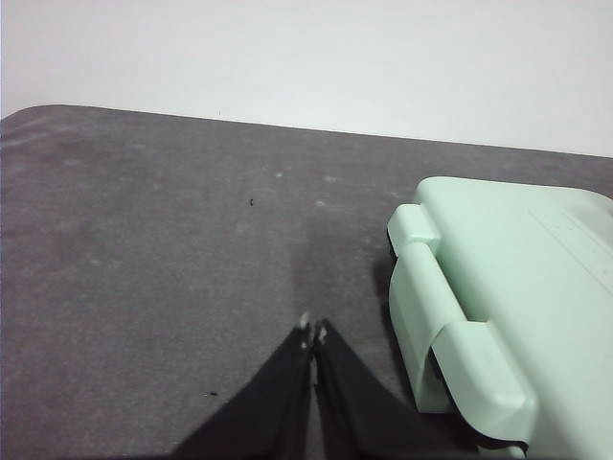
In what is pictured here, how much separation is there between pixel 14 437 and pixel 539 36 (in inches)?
30.22

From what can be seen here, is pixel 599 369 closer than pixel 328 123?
Yes

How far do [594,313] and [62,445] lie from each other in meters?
0.274

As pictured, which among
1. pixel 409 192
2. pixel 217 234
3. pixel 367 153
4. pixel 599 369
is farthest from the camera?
pixel 367 153

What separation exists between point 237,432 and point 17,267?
1.106 feet

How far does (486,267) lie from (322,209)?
247mm

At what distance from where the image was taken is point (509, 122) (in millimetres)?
722

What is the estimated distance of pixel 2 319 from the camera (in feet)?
0.945

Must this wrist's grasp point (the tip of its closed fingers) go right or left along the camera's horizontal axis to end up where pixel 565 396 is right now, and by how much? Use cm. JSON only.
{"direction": "right", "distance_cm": 9.5}

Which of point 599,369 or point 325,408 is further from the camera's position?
point 599,369

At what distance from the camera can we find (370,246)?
41.6cm

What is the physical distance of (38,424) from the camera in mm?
230

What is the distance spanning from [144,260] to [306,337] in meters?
0.287

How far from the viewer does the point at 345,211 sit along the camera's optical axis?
0.473 meters

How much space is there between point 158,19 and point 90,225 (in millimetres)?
367

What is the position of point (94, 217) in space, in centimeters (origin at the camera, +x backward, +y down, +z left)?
(-40.5, -1.2, 20.3)

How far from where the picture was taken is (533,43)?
0.661m

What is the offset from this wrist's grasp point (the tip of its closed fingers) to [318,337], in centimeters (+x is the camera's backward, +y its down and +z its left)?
(1.5, -0.3, 0.0)

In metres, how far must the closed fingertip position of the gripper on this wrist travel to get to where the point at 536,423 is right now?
0.108

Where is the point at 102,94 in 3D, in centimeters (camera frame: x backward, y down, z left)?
(-66.2, -20.6, 32.0)

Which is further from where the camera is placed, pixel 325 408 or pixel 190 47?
pixel 190 47

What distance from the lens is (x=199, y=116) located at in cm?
68.8

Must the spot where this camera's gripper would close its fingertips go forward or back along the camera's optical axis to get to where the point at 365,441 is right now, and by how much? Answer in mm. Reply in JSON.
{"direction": "back", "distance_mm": 55}

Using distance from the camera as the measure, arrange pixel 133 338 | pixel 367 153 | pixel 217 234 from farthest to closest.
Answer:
pixel 367 153 > pixel 217 234 > pixel 133 338

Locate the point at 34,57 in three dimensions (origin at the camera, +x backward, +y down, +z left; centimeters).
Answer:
(-63.0, -25.1, 40.4)

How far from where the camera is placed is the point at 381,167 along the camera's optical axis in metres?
0.594

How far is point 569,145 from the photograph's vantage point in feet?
2.447
